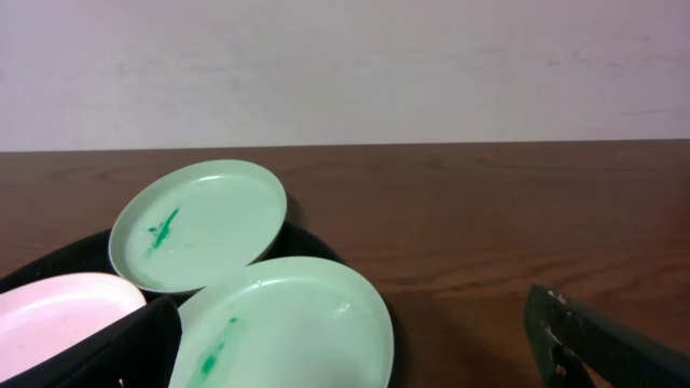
1. Who's farther from the camera here, the surface at column 363, row 164 or the surface at column 277, row 275?
The surface at column 363, row 164.
2. How far into the scene is the surface at column 458, row 129, counting from the camera? (in meters)
0.588 m.
3. distance from camera to the surface at column 105, row 279? (in meters)
0.313 m.
4. Estimate the camera's range to the surface at column 327, row 67. (in meters)
0.549 m.
5. Estimate how far from the lens the surface at column 533, row 77 is. (in meters)
0.536 m.
6. If you measured straight from the surface at column 38, row 208 to the surface at column 458, row 129 with a ruler, what would you get? (in meters)
0.642 m.
